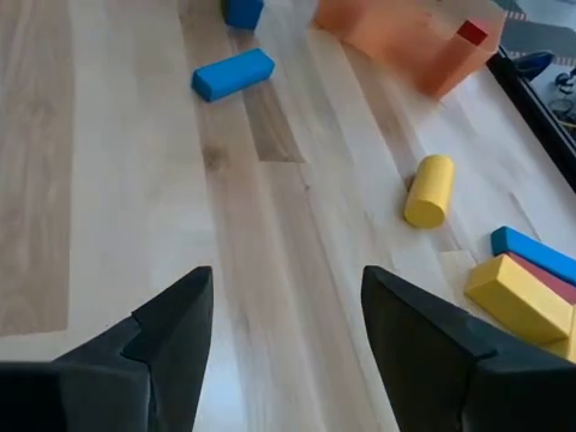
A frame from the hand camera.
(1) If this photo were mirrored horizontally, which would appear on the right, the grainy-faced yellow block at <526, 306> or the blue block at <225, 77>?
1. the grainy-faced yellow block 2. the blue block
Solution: 2.
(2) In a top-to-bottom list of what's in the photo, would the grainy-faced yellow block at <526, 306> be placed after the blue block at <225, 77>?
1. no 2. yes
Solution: 2.
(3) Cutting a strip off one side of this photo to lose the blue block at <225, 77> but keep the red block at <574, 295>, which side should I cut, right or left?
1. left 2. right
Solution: 1.
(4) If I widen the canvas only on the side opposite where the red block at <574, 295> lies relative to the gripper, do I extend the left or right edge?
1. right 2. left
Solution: 2.
